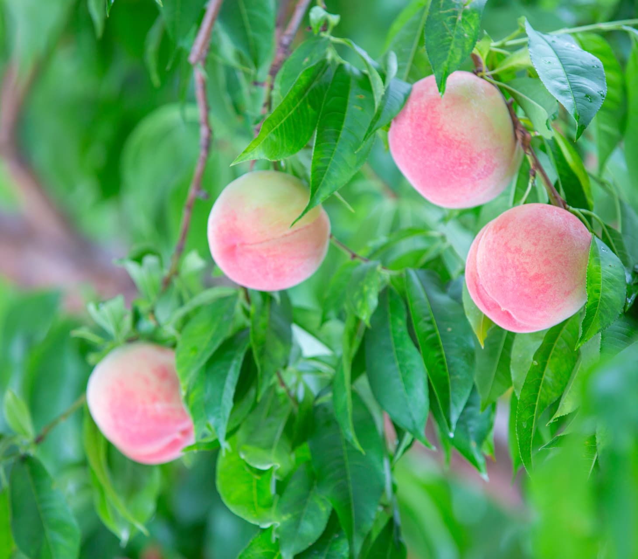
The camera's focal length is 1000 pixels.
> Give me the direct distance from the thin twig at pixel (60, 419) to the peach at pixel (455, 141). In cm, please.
33.0cm
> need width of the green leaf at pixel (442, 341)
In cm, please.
2.9cm
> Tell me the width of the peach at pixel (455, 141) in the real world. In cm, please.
7.3cm
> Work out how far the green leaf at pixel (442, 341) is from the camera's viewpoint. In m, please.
0.541m
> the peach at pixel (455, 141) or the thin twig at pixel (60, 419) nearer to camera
the peach
